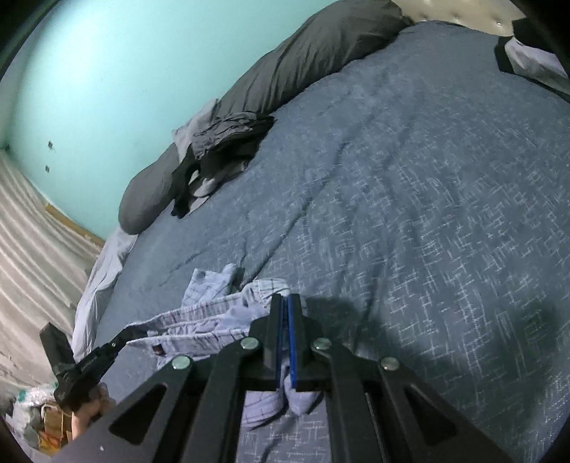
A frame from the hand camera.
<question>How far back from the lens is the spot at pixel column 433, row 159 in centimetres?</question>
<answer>18.3</answer>
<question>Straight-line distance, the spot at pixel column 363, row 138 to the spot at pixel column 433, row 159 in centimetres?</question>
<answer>12.5</answer>
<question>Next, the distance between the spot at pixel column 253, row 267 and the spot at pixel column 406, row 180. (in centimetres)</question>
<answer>20.9</answer>
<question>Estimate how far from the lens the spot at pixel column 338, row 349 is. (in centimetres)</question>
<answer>7.5</answer>
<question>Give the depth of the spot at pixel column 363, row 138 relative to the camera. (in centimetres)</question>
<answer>28.1</answer>
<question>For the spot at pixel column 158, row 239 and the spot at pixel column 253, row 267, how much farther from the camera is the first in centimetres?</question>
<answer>47.6</answer>
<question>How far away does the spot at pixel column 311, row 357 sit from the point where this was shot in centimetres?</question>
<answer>7.7</answer>
